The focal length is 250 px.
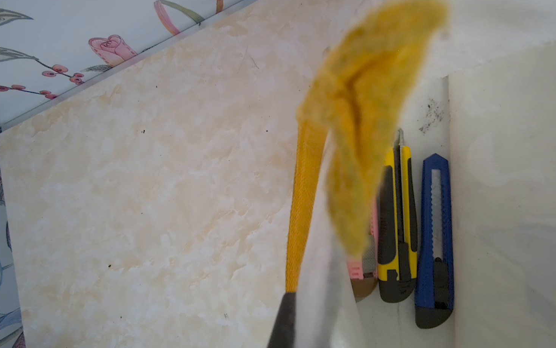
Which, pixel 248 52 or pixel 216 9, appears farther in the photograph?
pixel 216 9

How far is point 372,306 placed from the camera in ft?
0.83

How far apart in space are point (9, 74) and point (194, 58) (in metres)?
0.25

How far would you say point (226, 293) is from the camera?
12.31 inches

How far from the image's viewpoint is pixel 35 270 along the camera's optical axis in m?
0.40

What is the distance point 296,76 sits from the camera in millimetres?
301

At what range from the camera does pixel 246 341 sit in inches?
11.93

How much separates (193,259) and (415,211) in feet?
0.86

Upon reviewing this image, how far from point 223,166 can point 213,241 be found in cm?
8.5

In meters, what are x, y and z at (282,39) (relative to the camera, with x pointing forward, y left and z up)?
(0.307, -0.006, 0.155)

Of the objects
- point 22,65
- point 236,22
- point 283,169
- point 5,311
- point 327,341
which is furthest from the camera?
point 5,311

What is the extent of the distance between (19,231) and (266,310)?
388mm

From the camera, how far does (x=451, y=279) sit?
231mm

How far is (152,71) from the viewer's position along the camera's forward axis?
35.8 cm

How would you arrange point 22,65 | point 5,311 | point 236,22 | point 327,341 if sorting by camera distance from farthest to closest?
point 5,311 → point 22,65 → point 236,22 → point 327,341

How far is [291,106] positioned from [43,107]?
393 mm

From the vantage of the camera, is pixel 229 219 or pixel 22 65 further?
pixel 22 65

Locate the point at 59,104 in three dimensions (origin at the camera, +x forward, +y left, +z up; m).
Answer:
(0.401, 0.320, 0.097)

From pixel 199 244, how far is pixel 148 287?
88 millimetres

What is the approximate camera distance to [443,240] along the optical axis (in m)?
0.23

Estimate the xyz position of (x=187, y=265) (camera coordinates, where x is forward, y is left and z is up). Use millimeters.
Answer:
(329, 110, -106)

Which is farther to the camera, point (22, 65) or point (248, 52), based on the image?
point (22, 65)

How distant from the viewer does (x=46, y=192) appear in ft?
1.31
